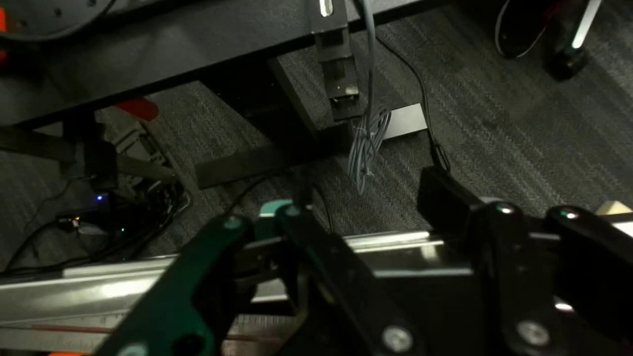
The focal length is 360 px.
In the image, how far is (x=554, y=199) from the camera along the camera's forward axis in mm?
1201

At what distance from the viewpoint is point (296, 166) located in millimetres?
1337
